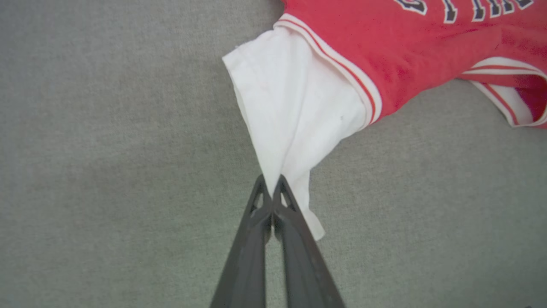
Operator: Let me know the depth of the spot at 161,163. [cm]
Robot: 17.8
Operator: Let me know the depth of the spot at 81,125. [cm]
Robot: 17.8
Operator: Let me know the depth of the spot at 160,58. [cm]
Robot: 19.3
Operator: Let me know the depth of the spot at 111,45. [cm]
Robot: 19.0
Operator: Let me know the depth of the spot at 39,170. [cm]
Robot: 16.9
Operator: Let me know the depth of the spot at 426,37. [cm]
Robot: 18.0
